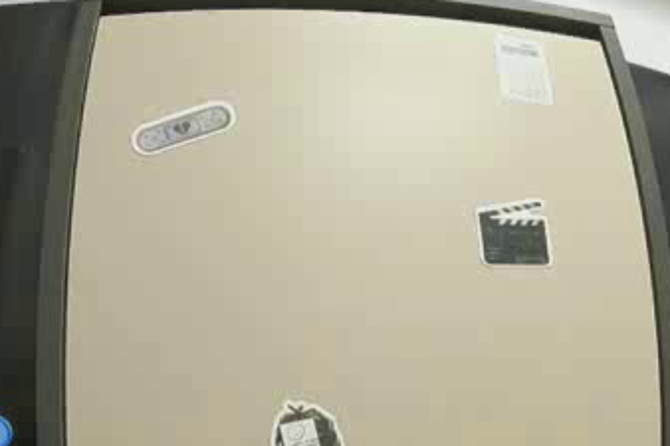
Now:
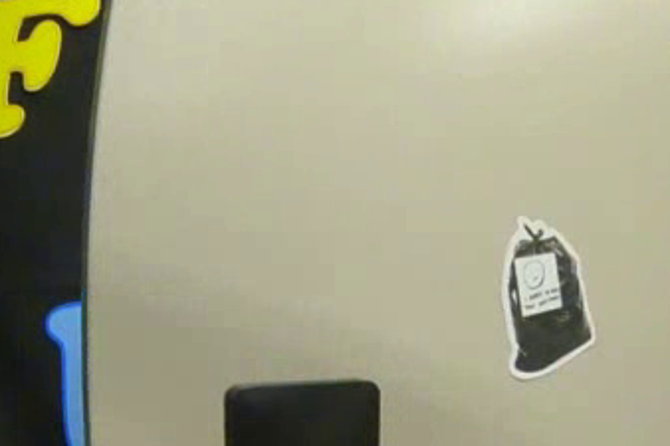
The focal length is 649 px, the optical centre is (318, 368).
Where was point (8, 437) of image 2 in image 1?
out of view
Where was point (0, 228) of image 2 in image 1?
out of view
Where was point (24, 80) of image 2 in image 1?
out of view
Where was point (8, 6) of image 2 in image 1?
out of view
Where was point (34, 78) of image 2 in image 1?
out of view
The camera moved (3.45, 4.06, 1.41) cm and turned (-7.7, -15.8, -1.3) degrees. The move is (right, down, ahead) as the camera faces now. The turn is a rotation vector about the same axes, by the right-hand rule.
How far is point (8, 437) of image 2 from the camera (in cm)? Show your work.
In image 1: out of view, so can't triangulate
Depth by eye ≈ 82.0 cm
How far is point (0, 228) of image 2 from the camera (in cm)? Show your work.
In image 1: out of view, so can't triangulate
Depth by eye ≈ 81.4 cm
